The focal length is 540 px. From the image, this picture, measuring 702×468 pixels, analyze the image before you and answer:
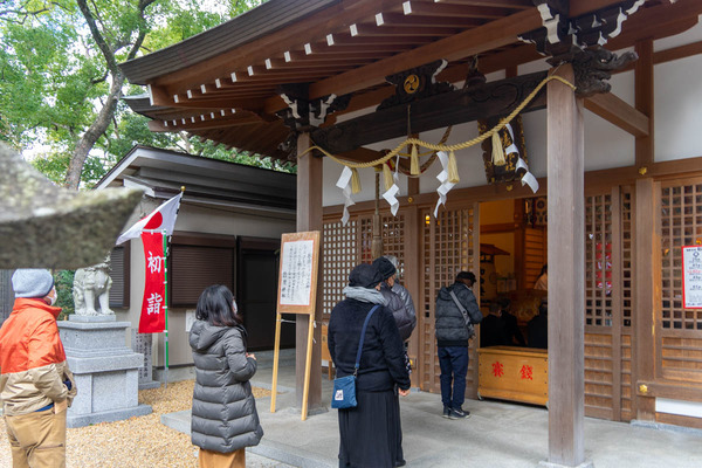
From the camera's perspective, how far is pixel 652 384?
5.77 m

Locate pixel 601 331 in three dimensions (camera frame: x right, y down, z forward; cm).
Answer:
(288, 112, 621)

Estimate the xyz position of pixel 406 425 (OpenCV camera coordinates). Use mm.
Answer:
(624, 2149, 6086)

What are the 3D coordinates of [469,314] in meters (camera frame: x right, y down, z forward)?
(1.41, 0.95, 6.42)

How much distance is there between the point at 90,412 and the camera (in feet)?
22.6

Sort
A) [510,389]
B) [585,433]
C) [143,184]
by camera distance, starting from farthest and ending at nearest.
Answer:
1. [143,184]
2. [510,389]
3. [585,433]

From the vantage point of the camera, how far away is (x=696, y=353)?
18.5 feet

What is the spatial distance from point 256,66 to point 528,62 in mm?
3470

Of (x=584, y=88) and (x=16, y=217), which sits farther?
(x=584, y=88)

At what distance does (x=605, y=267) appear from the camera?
6.29m

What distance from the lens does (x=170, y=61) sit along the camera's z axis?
596 cm

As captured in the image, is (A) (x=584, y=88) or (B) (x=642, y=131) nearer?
(A) (x=584, y=88)

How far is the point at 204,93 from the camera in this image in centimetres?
638

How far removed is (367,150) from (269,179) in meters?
3.94

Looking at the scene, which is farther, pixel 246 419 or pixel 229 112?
pixel 229 112

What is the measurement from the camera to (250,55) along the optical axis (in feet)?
18.2

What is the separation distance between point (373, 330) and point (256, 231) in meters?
7.44

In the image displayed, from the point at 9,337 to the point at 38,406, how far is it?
0.50 meters

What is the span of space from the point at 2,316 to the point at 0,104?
768 cm

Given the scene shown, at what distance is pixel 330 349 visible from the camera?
4.30 m

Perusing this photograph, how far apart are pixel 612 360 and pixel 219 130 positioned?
7083mm

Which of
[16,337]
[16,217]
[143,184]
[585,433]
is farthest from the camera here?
[143,184]

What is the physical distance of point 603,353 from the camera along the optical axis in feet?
20.4
